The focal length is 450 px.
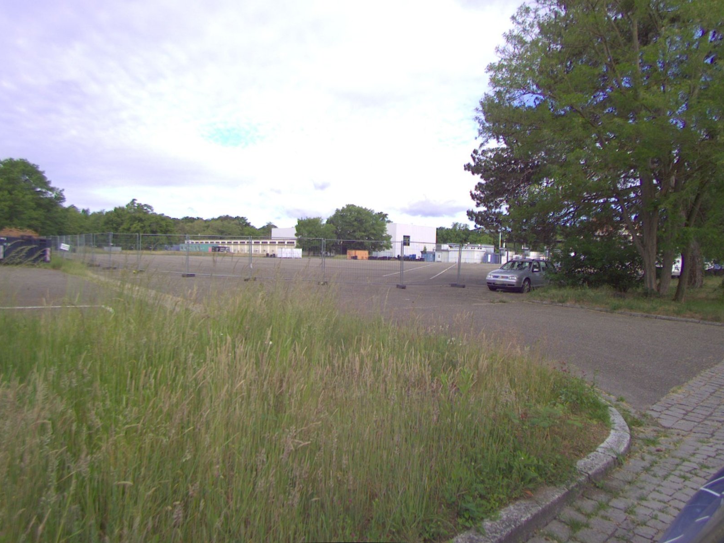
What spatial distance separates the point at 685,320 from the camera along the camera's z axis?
476 inches

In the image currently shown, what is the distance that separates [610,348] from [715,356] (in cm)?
168

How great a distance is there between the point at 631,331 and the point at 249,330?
8226 mm

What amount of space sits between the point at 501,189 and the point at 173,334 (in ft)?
69.3

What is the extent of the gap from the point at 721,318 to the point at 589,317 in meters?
3.72

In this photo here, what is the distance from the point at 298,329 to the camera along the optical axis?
5.16 meters

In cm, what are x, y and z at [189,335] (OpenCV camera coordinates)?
(-215, 77, 560)

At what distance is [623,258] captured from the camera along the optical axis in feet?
53.2

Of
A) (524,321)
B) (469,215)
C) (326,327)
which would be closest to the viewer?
(326,327)

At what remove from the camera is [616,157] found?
13556 mm

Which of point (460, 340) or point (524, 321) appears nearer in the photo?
point (460, 340)

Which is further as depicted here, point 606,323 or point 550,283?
point 550,283

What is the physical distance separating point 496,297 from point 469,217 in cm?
838

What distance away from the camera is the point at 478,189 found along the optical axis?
2428 centimetres

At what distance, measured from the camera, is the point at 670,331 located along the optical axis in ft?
32.5

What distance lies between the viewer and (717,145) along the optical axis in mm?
10817

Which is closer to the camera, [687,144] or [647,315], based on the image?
[687,144]

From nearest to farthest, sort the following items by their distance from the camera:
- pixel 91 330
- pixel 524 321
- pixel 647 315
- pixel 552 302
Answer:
pixel 91 330 < pixel 524 321 < pixel 647 315 < pixel 552 302

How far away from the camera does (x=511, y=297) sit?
17.2 metres

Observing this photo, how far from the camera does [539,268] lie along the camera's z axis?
64.4 feet

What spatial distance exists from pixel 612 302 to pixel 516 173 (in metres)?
10.5

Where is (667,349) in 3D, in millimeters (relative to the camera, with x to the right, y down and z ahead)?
(5193, 1277, 7759)

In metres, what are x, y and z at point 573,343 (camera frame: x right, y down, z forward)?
(3.77, 1.23, 8.07)
